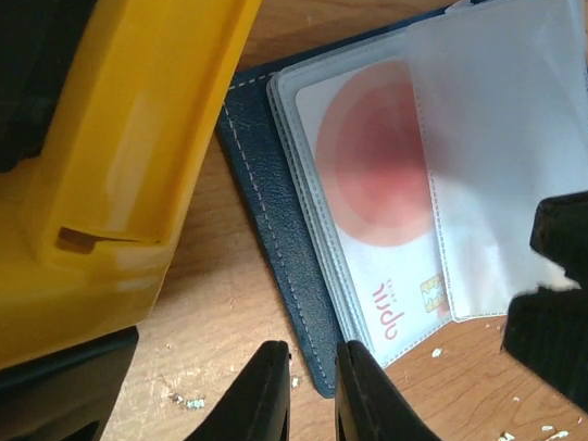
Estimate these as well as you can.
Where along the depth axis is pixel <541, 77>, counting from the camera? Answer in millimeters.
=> Close to 139 millimeters.
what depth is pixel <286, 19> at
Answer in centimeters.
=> Roughly 11.6 centimeters.
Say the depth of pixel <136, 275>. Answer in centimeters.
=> I'd estimate 6.8 centimeters.
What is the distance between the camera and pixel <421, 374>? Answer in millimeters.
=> It's roughly 163 millimeters from the lens.
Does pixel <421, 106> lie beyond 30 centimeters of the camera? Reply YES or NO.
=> NO
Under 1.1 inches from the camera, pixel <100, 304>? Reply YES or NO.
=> NO
